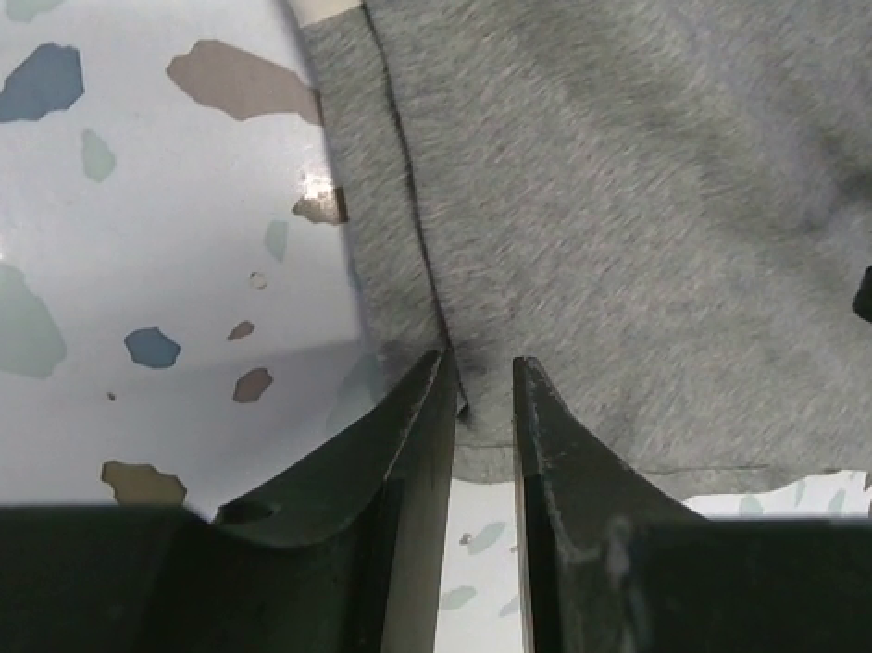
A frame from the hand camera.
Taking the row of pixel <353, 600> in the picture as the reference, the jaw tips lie above it.
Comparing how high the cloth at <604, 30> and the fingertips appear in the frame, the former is higher.
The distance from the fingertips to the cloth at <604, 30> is 2.9 in.
